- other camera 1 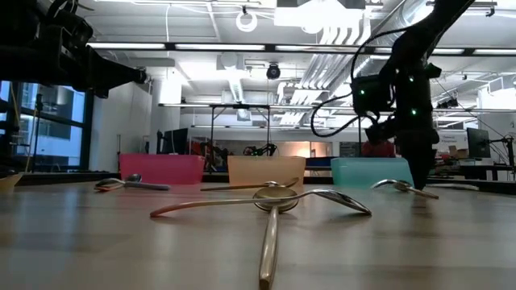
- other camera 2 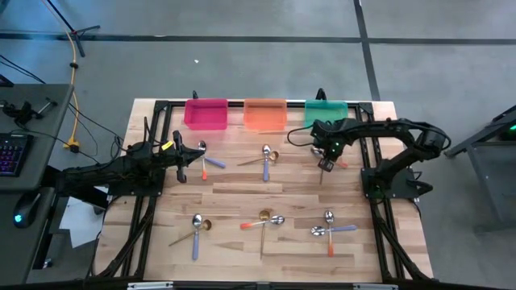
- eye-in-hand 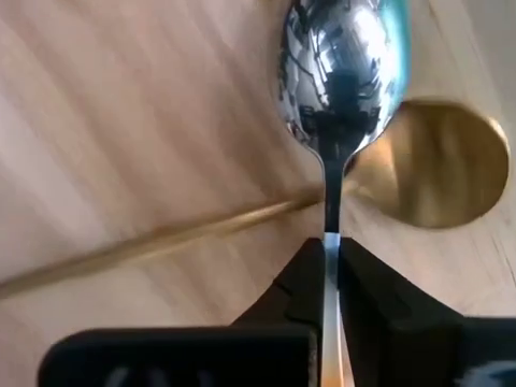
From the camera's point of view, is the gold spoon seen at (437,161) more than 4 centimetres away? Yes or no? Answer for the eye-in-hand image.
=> Yes.
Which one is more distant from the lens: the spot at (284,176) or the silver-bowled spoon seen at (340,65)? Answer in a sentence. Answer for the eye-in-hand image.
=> Of the spot at (284,176) and the silver-bowled spoon seen at (340,65), the camera is farther from the spot at (284,176).
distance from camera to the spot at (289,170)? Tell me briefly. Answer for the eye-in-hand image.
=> The scene depth at the spot at (289,170) is 11.0 centimetres.
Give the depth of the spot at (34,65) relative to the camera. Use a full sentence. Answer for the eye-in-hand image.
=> The distance from the camera to the spot at (34,65) comes out to 10.6 centimetres.
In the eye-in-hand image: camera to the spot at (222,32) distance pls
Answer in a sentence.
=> Along the camera's viewing axis, the spot at (222,32) is 9.8 centimetres out.
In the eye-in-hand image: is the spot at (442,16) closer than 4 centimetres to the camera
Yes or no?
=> No.
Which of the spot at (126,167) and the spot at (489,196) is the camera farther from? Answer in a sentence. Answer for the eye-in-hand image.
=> Of the spot at (126,167) and the spot at (489,196), the one sitting further away is the spot at (126,167).
